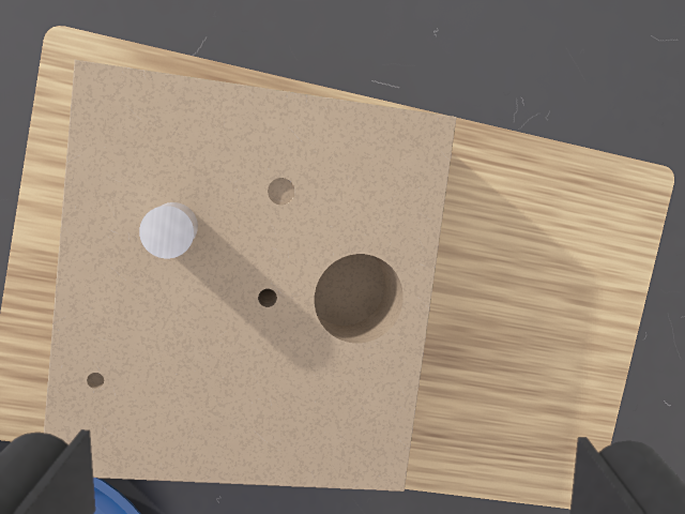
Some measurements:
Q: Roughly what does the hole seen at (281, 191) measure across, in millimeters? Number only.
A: 12
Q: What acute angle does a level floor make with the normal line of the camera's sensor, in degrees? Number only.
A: 78
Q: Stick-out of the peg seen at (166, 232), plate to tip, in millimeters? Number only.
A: 35
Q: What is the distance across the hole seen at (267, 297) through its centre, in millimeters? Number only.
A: 9
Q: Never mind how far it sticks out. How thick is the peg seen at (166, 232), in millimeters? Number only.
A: 21
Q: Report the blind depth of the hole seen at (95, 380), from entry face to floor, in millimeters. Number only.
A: 5
